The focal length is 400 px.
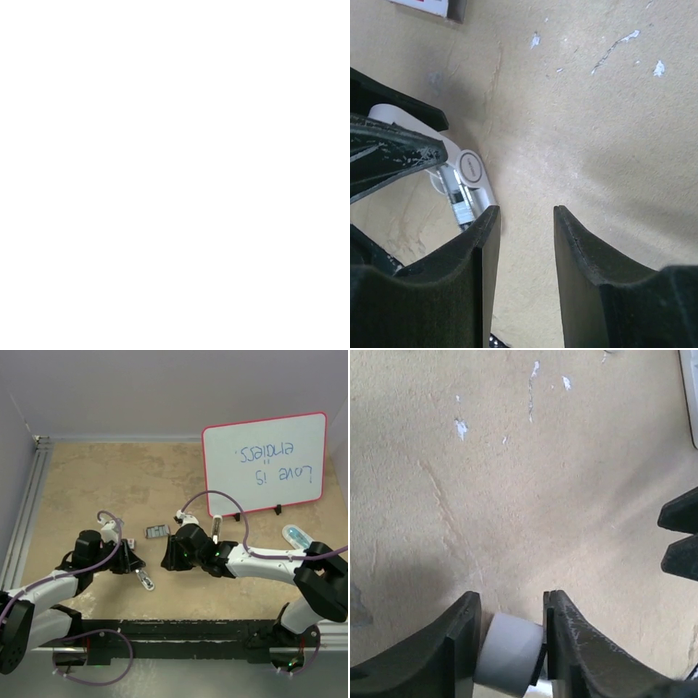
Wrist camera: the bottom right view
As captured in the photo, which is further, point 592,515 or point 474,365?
point 592,515

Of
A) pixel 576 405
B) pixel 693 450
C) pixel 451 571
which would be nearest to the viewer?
pixel 451 571

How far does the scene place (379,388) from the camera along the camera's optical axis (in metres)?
0.149

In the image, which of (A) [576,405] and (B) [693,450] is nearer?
(A) [576,405]

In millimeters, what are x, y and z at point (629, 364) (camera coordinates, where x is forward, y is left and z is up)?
(244, -65, 99)

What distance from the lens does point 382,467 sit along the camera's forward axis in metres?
0.150

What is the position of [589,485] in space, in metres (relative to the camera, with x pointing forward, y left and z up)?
(0.223, -0.037, 0.021)

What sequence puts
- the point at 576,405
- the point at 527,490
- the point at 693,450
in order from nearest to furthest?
the point at 527,490
the point at 576,405
the point at 693,450

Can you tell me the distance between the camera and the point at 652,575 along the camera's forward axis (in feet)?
0.862

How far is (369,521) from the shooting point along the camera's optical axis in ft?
0.484

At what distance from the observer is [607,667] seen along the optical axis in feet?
0.254

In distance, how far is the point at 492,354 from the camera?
181 mm

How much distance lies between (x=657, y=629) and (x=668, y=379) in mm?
173

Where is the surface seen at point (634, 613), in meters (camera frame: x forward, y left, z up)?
(0.251, -0.071, -0.058)

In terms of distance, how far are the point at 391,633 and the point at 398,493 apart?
5.4cm

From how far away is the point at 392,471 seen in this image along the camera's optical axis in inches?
6.00

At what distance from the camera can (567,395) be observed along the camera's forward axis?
0.691ft

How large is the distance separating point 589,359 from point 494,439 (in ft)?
0.273

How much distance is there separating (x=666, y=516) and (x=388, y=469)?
0.412ft

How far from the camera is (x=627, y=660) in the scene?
0.082m

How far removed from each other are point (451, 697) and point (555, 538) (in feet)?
0.426

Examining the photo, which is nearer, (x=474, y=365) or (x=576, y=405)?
(x=474, y=365)

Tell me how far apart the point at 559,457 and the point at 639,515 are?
0.077 m
